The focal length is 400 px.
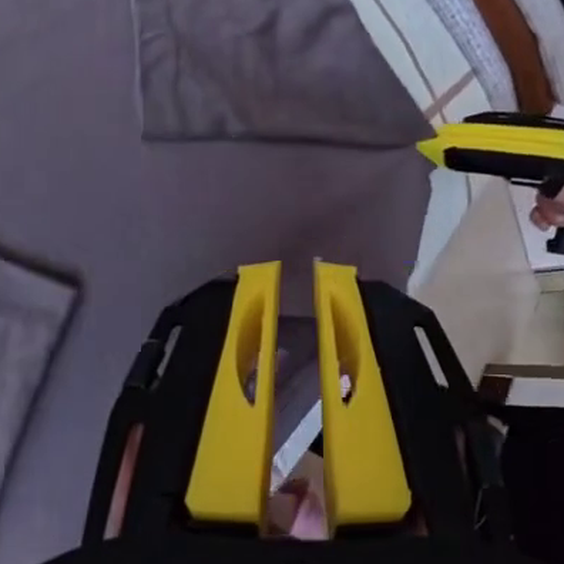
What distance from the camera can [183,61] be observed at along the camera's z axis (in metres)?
0.23

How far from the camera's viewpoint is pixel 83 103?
0.19m

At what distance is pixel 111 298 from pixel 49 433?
0.254ft

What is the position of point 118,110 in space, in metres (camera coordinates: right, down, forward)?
(-0.094, -0.098, 0.206)

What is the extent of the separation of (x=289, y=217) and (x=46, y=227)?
15.7 centimetres

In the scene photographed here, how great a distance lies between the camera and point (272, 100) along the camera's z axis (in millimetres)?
271

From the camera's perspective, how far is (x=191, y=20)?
23.7 centimetres

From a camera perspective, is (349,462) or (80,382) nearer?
(349,462)

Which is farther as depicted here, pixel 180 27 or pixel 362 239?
pixel 362 239

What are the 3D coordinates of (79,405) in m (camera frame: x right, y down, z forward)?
(-0.103, 0.063, 0.183)

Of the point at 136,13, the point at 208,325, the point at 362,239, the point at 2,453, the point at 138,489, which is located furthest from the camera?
the point at 362,239

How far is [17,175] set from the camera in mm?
172

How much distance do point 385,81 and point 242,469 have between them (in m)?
0.37

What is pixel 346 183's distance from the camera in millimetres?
311

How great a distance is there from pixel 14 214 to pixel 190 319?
0.14 metres

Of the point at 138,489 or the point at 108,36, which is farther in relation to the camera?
the point at 108,36

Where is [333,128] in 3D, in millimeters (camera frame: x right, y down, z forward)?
(42, -121, 303)

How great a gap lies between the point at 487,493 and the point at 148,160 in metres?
0.22

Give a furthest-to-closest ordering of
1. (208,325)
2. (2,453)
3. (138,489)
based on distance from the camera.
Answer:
1. (2,453)
2. (208,325)
3. (138,489)

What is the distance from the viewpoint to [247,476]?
67 mm

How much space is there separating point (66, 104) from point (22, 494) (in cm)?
20.6

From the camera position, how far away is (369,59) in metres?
0.34

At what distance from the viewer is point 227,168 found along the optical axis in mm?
248
